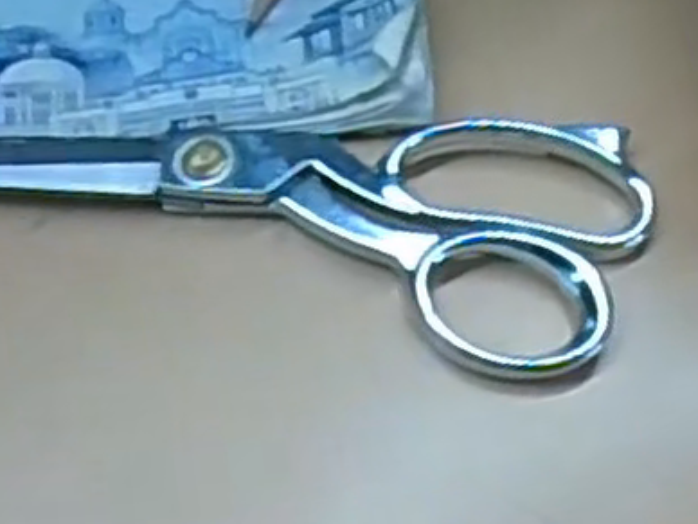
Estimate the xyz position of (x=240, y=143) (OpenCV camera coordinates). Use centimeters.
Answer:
(-3.0, -3.3, 35.7)

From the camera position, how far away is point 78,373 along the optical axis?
34.8cm

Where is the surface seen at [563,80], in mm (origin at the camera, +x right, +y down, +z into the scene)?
(66, -56, 393)

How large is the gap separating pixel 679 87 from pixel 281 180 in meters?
0.127

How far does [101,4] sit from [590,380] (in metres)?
0.187

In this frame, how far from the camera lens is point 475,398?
1.097ft

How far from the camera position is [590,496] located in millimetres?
320

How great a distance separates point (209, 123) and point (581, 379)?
0.126 metres

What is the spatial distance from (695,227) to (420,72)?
8.8cm

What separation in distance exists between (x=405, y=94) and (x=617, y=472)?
119mm

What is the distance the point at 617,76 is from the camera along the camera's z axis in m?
0.393

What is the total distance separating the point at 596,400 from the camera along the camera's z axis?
13.15 inches

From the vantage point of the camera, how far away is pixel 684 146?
1.239 feet

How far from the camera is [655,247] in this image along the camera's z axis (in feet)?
1.173

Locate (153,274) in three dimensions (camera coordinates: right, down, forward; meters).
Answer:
(-0.054, 0.003, 0.359)

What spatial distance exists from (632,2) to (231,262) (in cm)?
15.3

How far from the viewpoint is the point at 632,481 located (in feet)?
1.058

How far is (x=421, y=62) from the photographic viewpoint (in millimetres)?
365

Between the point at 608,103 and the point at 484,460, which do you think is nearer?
the point at 484,460
